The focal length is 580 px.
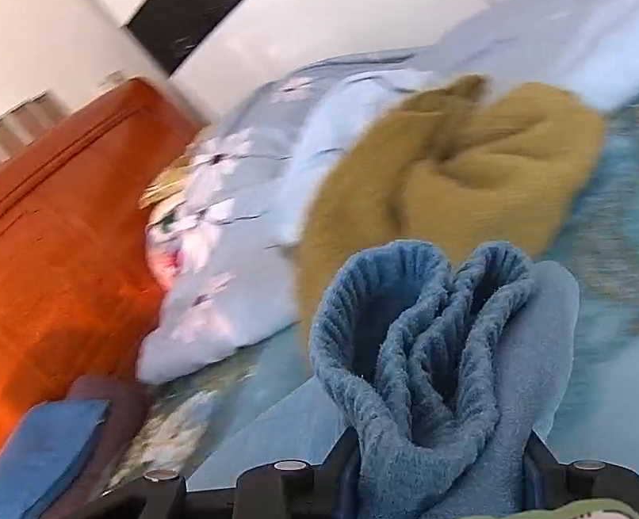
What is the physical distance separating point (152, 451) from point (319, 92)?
98.4 cm

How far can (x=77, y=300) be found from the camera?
1260 millimetres

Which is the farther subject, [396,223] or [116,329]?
[116,329]

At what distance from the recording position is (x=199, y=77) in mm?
2070

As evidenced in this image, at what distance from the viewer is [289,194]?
700 mm

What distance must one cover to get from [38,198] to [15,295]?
28.3 centimetres

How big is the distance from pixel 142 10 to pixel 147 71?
0.232 m

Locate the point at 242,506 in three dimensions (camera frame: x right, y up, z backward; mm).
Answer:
(-12, -34, -79)

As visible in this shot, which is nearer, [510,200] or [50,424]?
[510,200]

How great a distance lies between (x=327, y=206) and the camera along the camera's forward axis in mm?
546

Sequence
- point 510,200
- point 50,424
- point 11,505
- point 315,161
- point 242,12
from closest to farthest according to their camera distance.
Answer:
point 510,200
point 315,161
point 11,505
point 50,424
point 242,12

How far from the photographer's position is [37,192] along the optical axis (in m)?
1.342

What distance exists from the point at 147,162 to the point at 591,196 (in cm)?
140.5

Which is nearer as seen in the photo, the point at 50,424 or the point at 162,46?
the point at 50,424

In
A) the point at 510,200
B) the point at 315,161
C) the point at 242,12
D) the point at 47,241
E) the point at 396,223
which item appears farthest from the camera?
the point at 242,12

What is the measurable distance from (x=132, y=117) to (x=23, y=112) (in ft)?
1.150

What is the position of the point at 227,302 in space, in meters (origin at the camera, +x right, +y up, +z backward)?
(-0.142, -0.064, -0.910)

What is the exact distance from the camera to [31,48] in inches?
67.64

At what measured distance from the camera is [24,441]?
92.0 centimetres

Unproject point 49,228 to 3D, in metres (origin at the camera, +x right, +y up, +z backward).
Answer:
(-0.646, 0.079, -1.306)

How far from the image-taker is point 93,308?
127.7 centimetres

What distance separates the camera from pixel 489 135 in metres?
0.506

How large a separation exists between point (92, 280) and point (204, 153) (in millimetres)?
391
